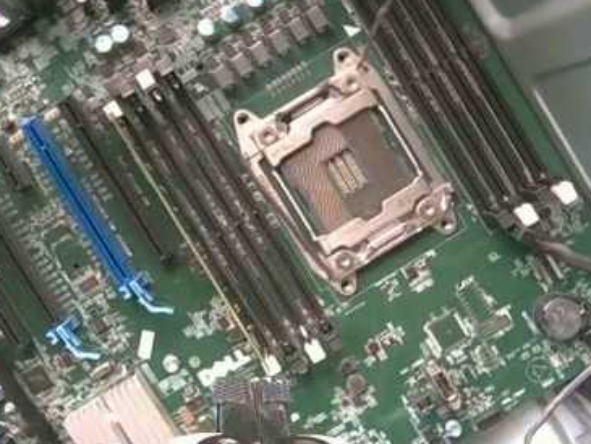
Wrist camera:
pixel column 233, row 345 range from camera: 32 cm
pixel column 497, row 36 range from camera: 31 cm
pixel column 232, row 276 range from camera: 31 cm
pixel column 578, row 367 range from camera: 34 cm
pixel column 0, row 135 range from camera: 30 cm
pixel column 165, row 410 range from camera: 32 cm
